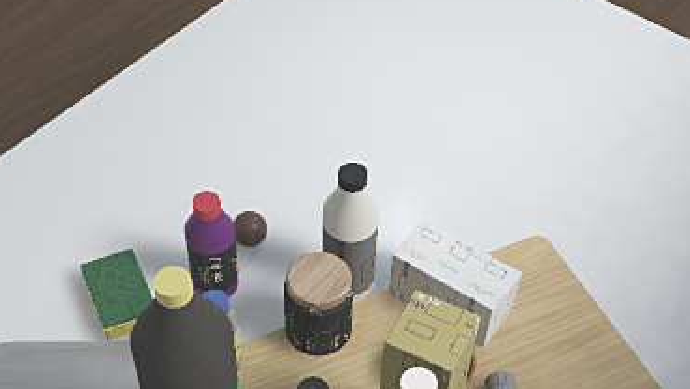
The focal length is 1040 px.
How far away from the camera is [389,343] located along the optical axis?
90.5 cm

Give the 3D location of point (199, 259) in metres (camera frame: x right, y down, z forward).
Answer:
(-0.160, 0.071, 1.135)

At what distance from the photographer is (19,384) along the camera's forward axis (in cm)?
110.2

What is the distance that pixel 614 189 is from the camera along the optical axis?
1.323 m

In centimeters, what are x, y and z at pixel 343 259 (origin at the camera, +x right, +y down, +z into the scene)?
(-0.2, 7.1, 113.0)

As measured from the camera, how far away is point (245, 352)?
1.141 m

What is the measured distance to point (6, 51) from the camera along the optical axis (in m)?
2.750

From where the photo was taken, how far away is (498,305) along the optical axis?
1113 millimetres

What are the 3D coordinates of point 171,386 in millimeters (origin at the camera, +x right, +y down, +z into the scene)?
(-145, 159, 853)

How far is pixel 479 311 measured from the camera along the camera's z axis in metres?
1.114

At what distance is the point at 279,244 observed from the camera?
1.249m

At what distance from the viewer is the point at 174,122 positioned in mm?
1383
